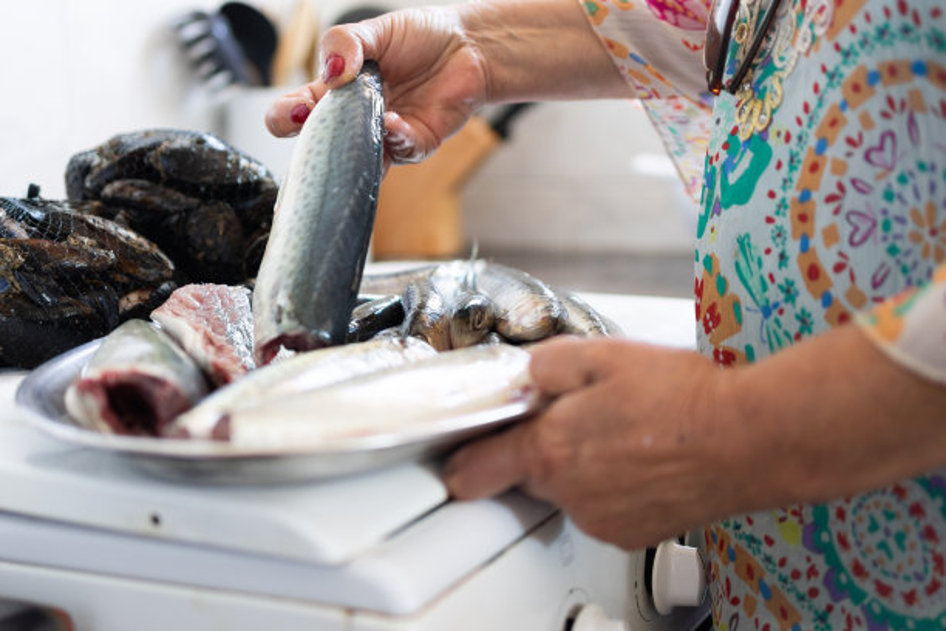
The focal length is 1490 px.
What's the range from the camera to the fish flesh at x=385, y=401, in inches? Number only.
38.9

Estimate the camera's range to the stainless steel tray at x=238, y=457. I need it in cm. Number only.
93.4

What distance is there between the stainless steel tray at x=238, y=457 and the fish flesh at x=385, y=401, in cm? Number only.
10.8

